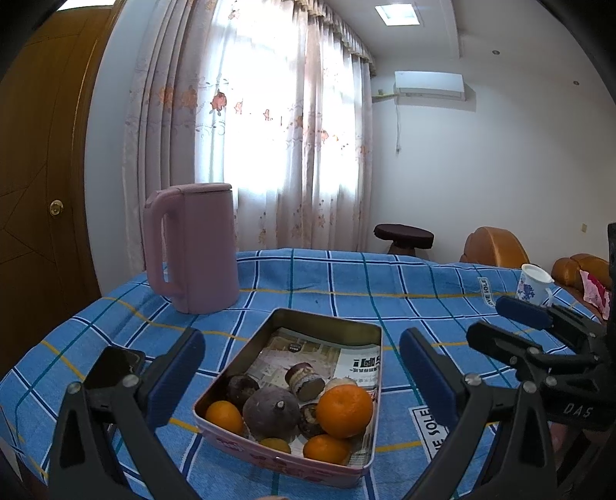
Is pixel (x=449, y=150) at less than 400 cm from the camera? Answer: yes
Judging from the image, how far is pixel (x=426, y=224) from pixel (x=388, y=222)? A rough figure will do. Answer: ~45 cm
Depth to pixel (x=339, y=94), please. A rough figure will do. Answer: ~168 cm
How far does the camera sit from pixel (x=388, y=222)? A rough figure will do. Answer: ~255 cm
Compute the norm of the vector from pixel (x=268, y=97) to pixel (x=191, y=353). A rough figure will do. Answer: ~142 cm
